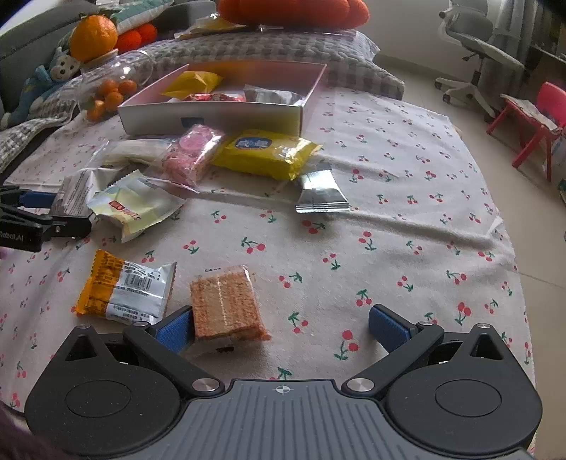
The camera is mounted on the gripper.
The width of the brown wafer packet at pixel (226, 306) is 3.5 centimetres.
The box at pixel (212, 119) and the orange-and-silver packet at pixel (124, 287) sit about 20.0 centimetres from each other.
